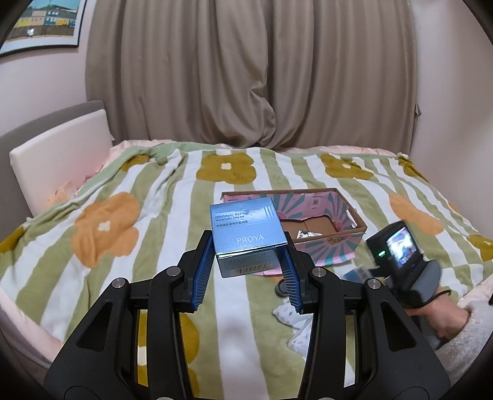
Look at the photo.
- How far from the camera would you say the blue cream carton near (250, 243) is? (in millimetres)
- 108 mm.
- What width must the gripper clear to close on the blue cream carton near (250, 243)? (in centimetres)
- 4.2 cm.
